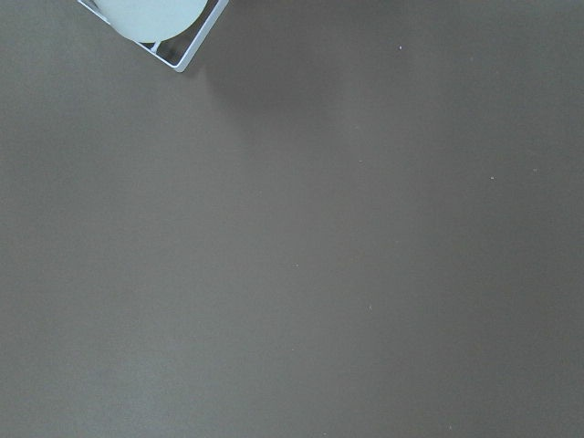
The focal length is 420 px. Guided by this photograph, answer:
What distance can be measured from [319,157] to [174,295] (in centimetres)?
17.6

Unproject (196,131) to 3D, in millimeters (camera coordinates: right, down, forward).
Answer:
(-83, -77, 367)

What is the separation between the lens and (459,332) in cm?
36.8

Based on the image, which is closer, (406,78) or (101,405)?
(406,78)

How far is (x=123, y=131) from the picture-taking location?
14.54 inches

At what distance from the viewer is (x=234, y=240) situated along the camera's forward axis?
0.372 m

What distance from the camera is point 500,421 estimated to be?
1.221ft

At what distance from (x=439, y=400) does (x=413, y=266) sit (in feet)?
0.396

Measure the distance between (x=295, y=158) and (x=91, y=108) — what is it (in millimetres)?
183

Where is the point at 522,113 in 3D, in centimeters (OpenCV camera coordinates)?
(19.2, -9.0, 35.3)

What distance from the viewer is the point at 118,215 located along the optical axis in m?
0.375

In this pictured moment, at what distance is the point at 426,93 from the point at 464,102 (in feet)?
0.108

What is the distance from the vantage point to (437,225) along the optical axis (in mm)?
363

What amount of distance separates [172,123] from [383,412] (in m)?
0.315

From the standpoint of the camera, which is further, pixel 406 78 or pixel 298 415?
pixel 298 415

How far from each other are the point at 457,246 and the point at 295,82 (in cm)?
19.7

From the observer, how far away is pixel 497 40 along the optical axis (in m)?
0.350

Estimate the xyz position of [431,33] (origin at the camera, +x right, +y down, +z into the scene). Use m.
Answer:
(0.115, -0.156, 0.352)

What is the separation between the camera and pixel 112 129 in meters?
0.369

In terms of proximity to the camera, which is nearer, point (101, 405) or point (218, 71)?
point (218, 71)

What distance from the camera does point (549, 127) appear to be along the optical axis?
1.159ft
